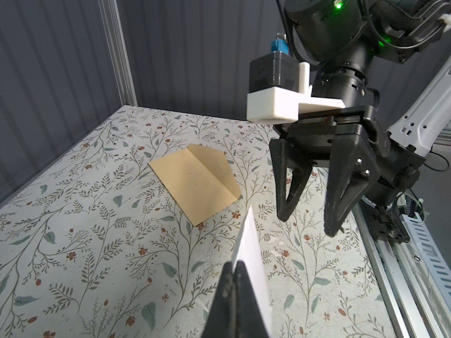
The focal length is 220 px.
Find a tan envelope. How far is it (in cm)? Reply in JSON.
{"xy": [194, 184], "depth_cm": 50.5}
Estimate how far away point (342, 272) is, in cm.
37.2
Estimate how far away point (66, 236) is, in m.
0.388
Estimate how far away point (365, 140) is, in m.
0.182
